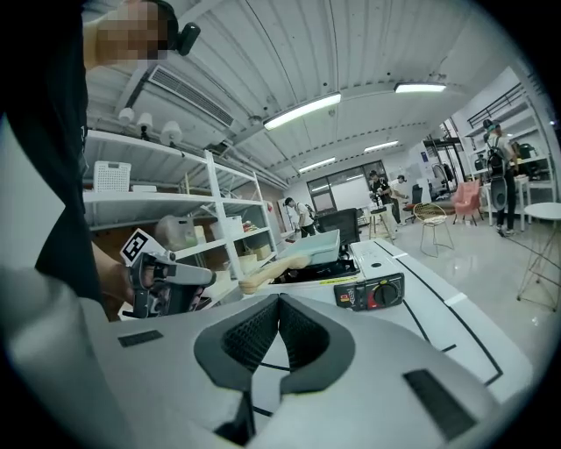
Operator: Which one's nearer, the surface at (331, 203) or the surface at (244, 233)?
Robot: the surface at (244, 233)
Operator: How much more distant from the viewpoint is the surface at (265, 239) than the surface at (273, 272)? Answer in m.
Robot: approximately 2.04 m
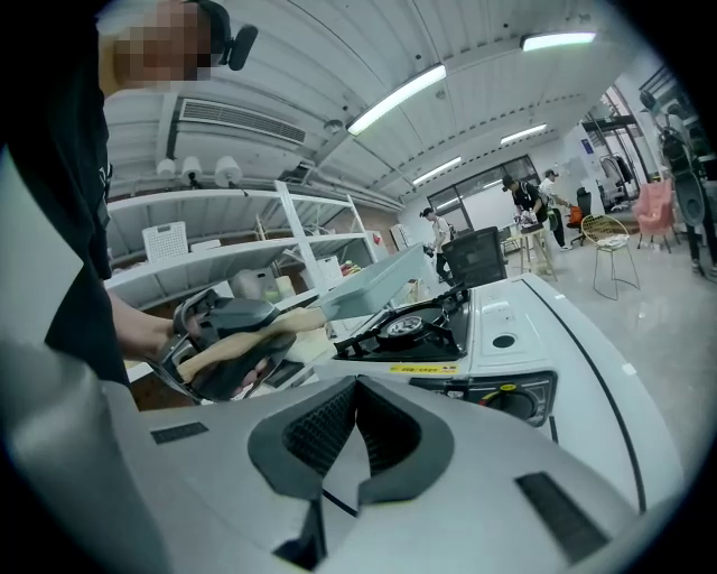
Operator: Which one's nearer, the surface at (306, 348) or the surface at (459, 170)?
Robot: the surface at (306, 348)
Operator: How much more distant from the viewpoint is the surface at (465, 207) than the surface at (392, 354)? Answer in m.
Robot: approximately 3.76 m
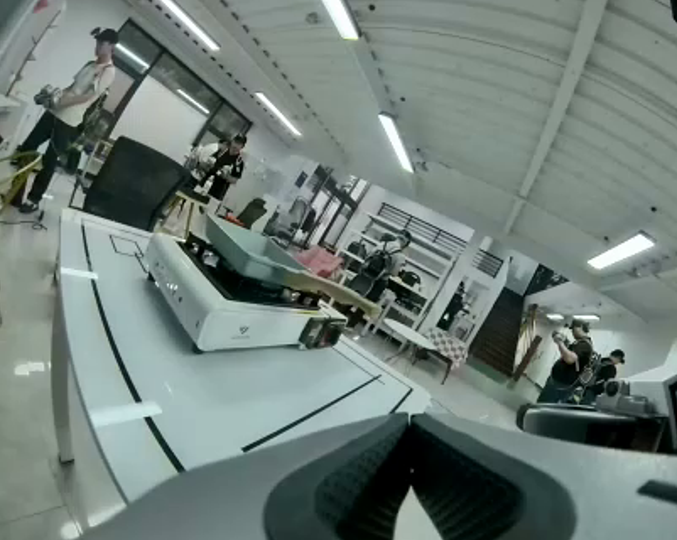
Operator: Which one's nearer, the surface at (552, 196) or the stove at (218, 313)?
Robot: the stove at (218, 313)
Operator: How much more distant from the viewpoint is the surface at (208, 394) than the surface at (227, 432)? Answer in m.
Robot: approximately 0.04 m
